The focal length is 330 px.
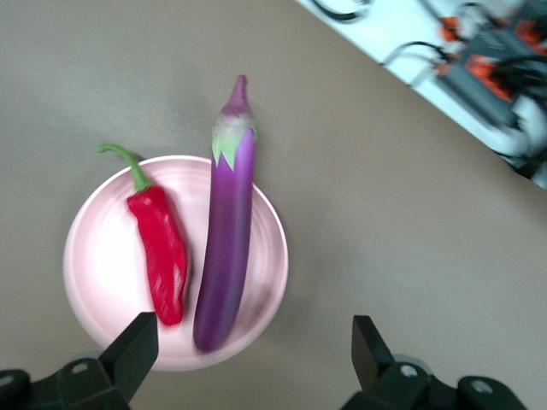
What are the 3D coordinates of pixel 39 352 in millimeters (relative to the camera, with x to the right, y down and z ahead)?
(-228, 138, 316)

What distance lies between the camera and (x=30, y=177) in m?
0.303

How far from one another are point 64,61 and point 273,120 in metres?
0.200

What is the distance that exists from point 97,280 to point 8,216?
0.100 metres

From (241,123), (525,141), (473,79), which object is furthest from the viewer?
(525,141)

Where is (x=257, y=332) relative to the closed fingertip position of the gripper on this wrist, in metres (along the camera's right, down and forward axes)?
(-0.008, 0.060, 0.160)

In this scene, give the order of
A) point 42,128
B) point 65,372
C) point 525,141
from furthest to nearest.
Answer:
point 525,141, point 42,128, point 65,372

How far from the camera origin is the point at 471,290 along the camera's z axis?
0.389 meters

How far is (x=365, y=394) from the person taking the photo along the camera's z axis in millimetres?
88

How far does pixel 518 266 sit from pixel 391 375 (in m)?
0.391

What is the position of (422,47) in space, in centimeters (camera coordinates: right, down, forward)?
(15.7, -17.3, 35.2)

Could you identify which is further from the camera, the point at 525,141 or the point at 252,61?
the point at 525,141

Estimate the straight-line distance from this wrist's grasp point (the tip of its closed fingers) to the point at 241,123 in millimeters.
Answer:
152

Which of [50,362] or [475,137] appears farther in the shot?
[475,137]

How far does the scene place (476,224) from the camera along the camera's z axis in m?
0.383

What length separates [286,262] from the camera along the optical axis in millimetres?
322

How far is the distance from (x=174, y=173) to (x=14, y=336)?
0.217 m

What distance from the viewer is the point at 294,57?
1.098ft

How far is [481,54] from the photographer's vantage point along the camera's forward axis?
0.349m

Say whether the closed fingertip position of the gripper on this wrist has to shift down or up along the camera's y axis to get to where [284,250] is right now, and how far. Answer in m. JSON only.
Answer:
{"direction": "up", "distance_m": 0.022}

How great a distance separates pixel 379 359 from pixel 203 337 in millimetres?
216

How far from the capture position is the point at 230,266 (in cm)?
27.6

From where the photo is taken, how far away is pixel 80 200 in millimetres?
312

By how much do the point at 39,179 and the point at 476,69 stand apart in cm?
45.1

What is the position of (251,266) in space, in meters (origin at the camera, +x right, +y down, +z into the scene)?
(-0.025, 0.057, 0.332)

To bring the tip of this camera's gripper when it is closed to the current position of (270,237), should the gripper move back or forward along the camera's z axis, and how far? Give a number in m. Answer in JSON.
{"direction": "forward", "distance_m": 0.161}

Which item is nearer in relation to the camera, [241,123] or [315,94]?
[241,123]
